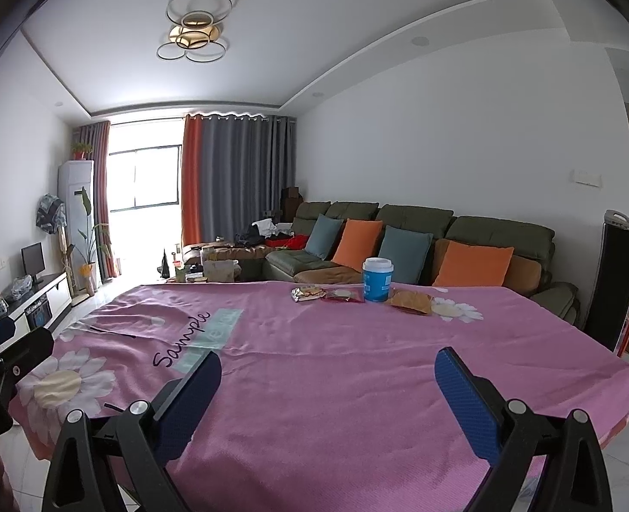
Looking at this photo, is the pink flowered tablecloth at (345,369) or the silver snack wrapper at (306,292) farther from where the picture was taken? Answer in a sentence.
Of the two, the pink flowered tablecloth at (345,369) and the silver snack wrapper at (306,292), the farther is the silver snack wrapper.
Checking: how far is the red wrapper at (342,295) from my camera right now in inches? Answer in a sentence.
Relative to the camera, the red wrapper at (342,295) sits at a depth of 20.1in.
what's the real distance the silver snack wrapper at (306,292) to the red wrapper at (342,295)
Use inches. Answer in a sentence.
As the crow flies, the silver snack wrapper at (306,292) to the red wrapper at (342,295) is 2.8in.
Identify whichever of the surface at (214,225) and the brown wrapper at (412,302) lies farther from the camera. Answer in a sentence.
For the surface at (214,225) versus the brown wrapper at (412,302), the deeper object is the surface at (214,225).
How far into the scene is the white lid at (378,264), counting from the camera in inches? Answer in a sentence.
The range from the camera to the white lid at (378,264) is 19.2in.
